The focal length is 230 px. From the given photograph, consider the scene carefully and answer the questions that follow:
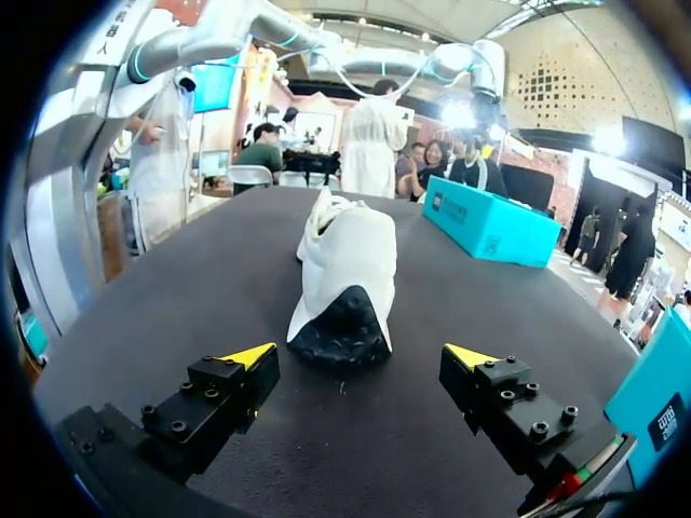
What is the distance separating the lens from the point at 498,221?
1.387 ft

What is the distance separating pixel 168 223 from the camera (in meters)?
0.760

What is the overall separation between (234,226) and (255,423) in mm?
407

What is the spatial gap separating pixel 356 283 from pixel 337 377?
8.3 cm

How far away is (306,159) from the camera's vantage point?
129.9 centimetres

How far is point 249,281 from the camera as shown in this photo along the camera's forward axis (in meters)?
0.261

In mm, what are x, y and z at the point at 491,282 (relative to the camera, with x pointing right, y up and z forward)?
(240, -31, 367)

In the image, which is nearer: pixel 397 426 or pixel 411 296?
pixel 397 426

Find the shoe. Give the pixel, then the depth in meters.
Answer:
[343, 271], 0.142 meters

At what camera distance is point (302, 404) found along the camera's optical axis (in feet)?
0.451

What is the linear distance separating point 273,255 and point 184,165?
3.176 ft

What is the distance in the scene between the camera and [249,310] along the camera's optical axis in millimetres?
214

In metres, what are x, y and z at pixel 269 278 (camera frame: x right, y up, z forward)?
(-0.116, -0.017, 0.273)

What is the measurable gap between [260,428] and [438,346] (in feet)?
0.584

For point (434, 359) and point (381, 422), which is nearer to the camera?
point (381, 422)

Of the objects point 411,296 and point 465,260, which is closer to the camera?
point 411,296

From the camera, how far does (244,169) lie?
1.518 metres

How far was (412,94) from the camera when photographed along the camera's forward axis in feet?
15.836
